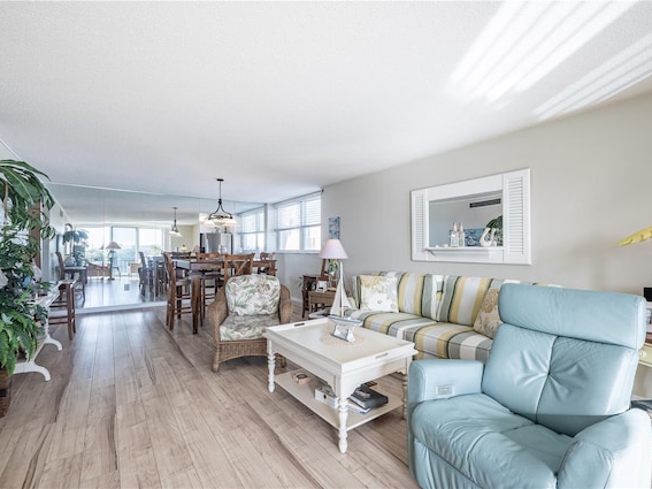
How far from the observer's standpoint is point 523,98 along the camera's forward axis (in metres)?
2.26

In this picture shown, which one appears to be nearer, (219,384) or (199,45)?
(199,45)

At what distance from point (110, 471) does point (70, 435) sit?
22.6 inches

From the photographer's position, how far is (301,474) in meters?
1.61

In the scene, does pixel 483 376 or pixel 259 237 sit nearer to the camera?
pixel 483 376

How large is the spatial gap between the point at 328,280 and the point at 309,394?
279 cm

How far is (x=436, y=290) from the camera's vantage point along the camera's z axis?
316 cm

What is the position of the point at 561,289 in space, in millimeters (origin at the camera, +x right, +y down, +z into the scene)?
(1271, 241, 1581)

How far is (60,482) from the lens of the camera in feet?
5.22

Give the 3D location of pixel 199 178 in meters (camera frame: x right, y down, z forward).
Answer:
(-2.05, -1.07, 4.99)

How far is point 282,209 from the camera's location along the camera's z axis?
23.4ft

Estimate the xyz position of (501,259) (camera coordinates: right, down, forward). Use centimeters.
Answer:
(180, 15, 302)

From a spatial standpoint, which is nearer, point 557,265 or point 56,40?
point 56,40

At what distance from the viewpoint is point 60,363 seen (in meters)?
3.25

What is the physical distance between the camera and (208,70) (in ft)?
6.54

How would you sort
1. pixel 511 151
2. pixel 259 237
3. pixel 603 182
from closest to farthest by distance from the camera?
pixel 603 182, pixel 511 151, pixel 259 237

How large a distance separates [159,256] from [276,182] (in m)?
3.09

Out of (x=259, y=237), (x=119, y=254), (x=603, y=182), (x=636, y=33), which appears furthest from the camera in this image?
(x=259, y=237)

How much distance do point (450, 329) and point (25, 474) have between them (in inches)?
115

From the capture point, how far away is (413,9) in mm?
1443

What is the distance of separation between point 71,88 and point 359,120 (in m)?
2.18

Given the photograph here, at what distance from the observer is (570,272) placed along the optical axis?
8.46 ft

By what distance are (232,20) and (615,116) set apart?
290 centimetres
